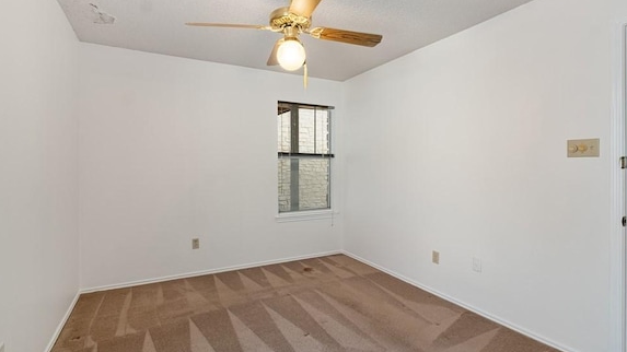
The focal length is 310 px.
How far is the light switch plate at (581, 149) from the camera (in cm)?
195.0
